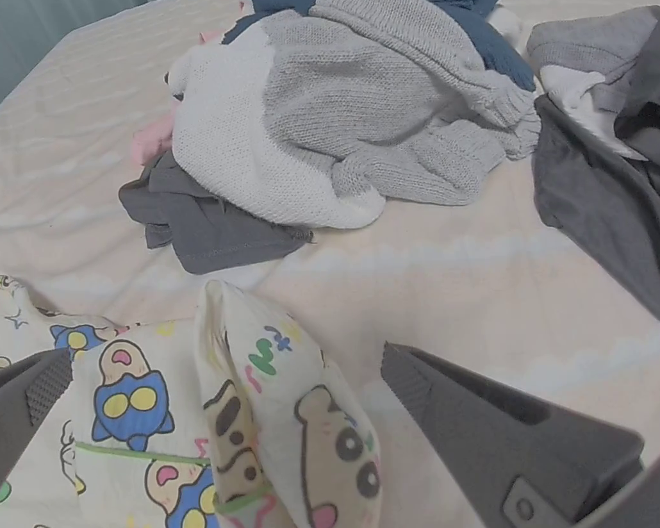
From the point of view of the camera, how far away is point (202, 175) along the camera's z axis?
187 millimetres

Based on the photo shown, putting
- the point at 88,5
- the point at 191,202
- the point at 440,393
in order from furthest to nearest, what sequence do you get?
the point at 88,5, the point at 191,202, the point at 440,393

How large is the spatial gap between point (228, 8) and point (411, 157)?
0.52 metres

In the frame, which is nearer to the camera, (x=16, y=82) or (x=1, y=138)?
(x=1, y=138)

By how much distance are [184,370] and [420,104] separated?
0.717 ft

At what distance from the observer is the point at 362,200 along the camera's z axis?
0.20 meters

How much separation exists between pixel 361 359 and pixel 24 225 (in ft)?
1.06

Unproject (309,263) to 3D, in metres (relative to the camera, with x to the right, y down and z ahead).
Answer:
(-0.012, 0.000, 0.206)

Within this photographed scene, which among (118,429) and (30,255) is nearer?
(118,429)

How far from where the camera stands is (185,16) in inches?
19.33

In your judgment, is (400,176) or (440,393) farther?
(400,176)

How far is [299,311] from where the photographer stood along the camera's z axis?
7.55 inches

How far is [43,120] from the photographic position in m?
0.34

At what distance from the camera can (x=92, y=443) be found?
0.13 meters

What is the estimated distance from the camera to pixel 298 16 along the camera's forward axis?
0.667 feet

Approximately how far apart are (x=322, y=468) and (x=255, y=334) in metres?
0.05

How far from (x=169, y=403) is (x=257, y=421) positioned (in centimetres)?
8.0

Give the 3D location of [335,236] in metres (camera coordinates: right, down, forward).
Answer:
(0.004, -0.017, 0.214)

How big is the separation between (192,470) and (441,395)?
0.416 feet

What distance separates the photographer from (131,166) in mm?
262

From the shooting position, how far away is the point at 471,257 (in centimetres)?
20.5

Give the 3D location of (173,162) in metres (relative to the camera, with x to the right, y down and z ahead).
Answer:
(-0.101, -0.065, 0.194)

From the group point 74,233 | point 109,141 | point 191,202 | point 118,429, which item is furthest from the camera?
point 109,141
